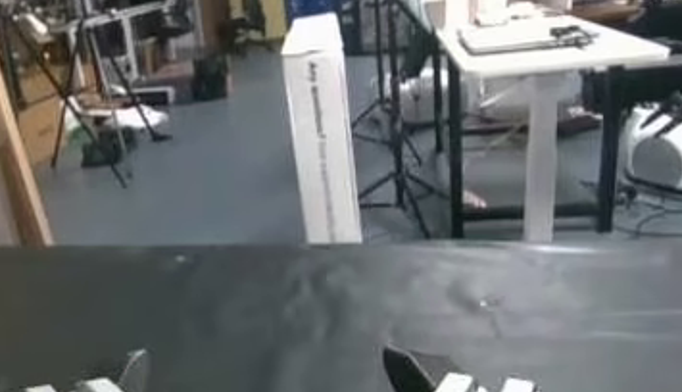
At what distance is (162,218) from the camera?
9.493ft

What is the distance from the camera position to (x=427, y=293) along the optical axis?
524 mm

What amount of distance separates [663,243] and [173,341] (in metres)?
0.414

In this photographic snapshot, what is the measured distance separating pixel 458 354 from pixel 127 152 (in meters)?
3.830

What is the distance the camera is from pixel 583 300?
502 mm

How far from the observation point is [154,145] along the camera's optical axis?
4.047 m

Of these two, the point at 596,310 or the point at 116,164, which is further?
the point at 116,164

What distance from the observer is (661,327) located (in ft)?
1.522

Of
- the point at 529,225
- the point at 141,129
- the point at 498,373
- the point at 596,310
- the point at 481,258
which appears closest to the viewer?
the point at 498,373

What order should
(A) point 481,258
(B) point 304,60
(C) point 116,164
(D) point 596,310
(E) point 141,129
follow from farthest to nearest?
(E) point 141,129 → (C) point 116,164 → (B) point 304,60 → (A) point 481,258 → (D) point 596,310

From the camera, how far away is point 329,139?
1240 millimetres

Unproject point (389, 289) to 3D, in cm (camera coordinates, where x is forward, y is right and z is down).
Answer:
(53.4, 3.7, 7.7)

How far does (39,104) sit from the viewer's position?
381.2 centimetres

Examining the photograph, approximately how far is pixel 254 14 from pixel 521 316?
20.830 ft

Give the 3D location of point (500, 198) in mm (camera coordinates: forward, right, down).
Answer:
(2718, 634, 14)

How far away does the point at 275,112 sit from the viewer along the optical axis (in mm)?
4511

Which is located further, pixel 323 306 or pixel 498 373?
pixel 323 306

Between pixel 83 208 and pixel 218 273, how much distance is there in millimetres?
2786

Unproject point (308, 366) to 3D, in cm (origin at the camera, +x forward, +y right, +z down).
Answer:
(44.4, -2.4, 12.0)

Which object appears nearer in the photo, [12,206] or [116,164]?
[12,206]

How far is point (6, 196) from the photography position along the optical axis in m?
1.308

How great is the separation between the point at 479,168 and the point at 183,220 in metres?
1.393

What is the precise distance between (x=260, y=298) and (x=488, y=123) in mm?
3215
